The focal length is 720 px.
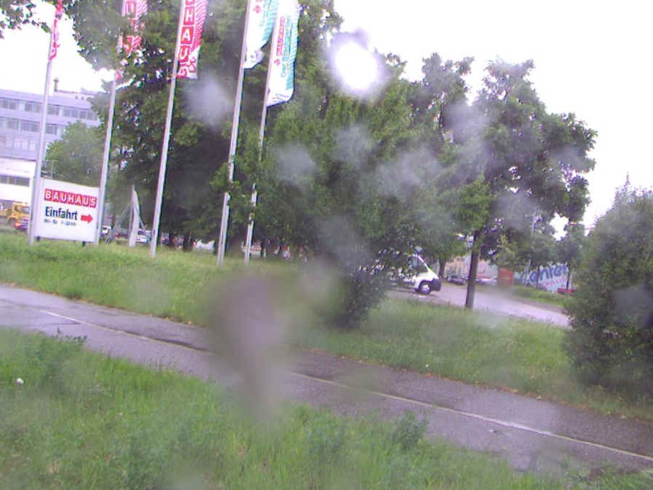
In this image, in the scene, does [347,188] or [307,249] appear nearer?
[347,188]

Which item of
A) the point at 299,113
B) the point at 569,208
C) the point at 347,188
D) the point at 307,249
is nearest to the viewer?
the point at 347,188

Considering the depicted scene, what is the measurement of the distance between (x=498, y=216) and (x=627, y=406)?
916 cm

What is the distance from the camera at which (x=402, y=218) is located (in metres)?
12.9

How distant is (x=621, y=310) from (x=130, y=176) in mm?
47605

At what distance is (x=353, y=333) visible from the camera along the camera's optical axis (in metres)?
13.1

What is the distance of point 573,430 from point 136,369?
461cm

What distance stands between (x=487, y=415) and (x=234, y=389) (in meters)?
2.77

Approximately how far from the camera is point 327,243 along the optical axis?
1259cm

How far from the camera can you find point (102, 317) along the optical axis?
41.2ft

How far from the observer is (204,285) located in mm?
17512

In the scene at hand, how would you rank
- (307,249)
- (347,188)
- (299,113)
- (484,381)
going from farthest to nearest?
(307,249) > (299,113) > (347,188) > (484,381)

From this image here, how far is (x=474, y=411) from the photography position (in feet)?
25.8

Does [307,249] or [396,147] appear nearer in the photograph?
[396,147]

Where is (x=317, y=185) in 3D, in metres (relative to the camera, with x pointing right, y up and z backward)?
(-0.13, 1.02, -13.02)

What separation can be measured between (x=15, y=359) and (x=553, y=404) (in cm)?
610

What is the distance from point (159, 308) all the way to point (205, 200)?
35.9 m

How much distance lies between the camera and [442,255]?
1280 cm

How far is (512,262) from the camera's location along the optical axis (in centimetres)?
7124

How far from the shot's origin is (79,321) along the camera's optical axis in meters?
11.9

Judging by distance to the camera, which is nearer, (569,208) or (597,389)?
(597,389)

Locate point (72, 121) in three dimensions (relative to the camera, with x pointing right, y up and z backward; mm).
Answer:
(-2755, 1285, -8307)

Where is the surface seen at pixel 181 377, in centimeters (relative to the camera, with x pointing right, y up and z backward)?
(-143, -127, -728)
